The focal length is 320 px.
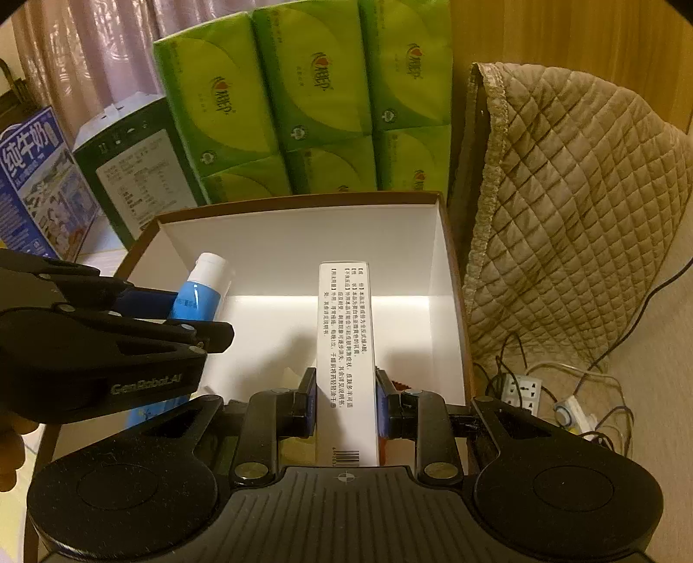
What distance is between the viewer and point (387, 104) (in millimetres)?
244

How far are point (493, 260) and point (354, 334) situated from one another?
362mm

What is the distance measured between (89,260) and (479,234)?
0.620 metres

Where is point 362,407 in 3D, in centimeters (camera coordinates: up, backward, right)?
(-3.8, -11.0, 0.6)

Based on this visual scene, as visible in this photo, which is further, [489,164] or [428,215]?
[489,164]

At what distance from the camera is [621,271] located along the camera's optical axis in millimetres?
394

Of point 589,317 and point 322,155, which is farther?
point 589,317

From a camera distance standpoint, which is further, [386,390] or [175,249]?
[175,249]

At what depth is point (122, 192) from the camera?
0.964 ft

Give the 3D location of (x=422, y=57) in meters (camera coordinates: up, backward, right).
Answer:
(0.205, -0.213, 0.065)

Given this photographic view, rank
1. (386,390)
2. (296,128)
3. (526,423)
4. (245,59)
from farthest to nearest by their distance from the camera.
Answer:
(296,128), (245,59), (386,390), (526,423)

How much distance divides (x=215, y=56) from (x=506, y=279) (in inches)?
17.45

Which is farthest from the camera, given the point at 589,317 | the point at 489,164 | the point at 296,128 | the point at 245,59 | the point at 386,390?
the point at 589,317

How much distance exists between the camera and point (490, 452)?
6.4 cm

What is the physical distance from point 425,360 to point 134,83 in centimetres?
151.3

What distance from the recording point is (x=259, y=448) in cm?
6.5

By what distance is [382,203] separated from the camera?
230 millimetres

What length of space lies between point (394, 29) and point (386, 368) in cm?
28.4

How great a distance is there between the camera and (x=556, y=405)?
1.571ft

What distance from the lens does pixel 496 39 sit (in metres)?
0.246

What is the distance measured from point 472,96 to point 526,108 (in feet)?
0.206

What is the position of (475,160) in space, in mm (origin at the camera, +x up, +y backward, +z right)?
(168, -343, 157)

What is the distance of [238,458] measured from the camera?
0.198 feet
